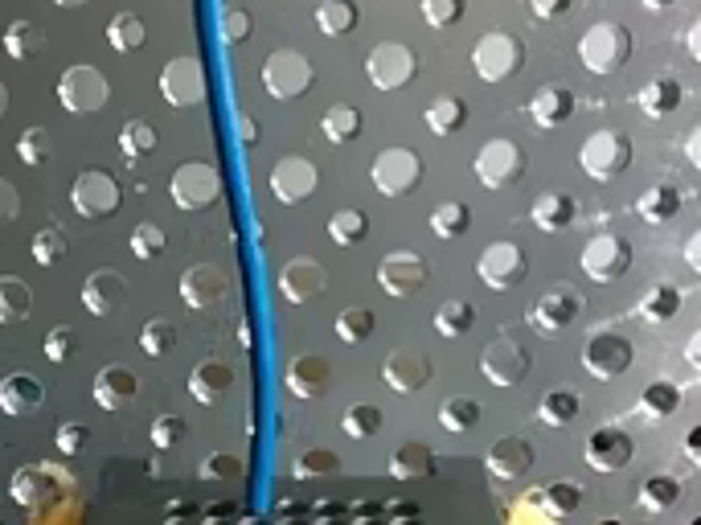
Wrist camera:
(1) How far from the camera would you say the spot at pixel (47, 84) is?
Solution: The spot at pixel (47, 84) is at a depth of 24.0 cm.
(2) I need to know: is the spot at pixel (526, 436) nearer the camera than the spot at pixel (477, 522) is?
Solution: No.
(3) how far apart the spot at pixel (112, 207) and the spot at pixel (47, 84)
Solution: Straight-line distance, the spot at pixel (112, 207) to the spot at pixel (47, 84): 2.7 cm.
